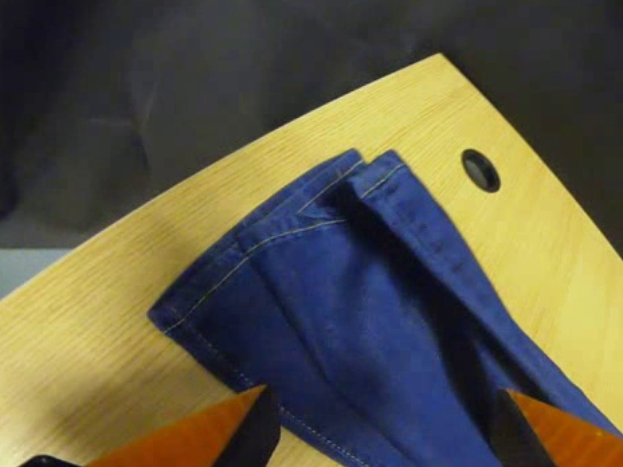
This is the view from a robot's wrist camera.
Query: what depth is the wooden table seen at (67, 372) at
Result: 20.9 cm or so.
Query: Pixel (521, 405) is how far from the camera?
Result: About 12.6 cm from the camera.
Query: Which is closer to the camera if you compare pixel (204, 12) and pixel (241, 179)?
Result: Pretty sure it's pixel (241, 179).
